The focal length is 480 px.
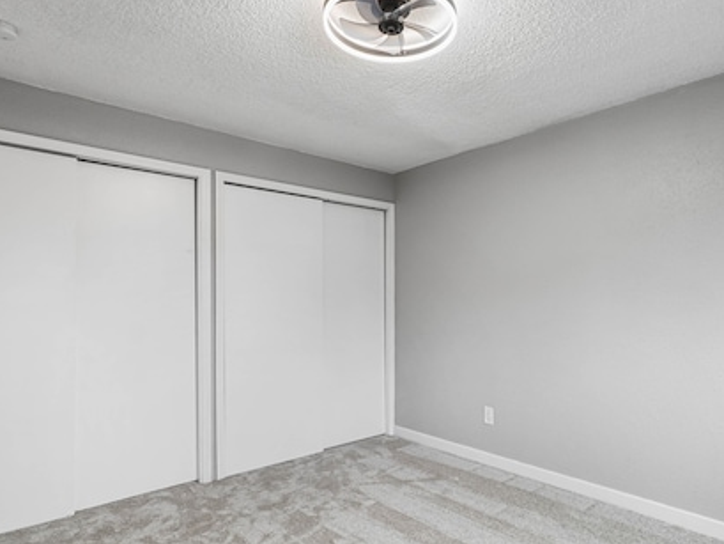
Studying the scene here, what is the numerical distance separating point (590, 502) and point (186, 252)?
125 inches

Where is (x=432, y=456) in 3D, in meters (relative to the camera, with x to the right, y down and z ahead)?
(0.59, 1.51, 3.76)

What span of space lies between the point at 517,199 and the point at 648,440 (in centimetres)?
183

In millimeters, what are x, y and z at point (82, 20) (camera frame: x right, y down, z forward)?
(-1172, -1070, 2338)

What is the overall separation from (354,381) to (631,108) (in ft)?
9.92

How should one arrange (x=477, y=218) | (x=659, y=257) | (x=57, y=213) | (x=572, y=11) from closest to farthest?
(x=572, y=11) → (x=659, y=257) → (x=57, y=213) → (x=477, y=218)

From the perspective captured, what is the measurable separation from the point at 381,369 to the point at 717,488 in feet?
9.25

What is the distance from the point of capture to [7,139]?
2965 mm

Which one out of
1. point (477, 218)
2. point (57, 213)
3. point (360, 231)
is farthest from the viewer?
point (360, 231)

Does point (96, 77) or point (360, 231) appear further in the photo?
point (360, 231)

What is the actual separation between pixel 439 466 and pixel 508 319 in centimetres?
123

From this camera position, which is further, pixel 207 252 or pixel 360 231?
pixel 360 231

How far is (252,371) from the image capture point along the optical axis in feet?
12.1

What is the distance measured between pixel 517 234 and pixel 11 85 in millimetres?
3151

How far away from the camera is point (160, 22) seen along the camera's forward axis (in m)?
2.29

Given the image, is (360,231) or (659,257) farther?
(360,231)

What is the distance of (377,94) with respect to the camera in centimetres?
288

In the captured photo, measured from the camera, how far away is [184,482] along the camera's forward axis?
344 cm

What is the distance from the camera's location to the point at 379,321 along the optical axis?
450 cm

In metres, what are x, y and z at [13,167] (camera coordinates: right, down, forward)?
(-1.87, -0.56, 2.99)

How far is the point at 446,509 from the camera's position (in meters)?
2.78

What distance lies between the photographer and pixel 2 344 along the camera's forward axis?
2.89m

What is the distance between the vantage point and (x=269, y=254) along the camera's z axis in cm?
385
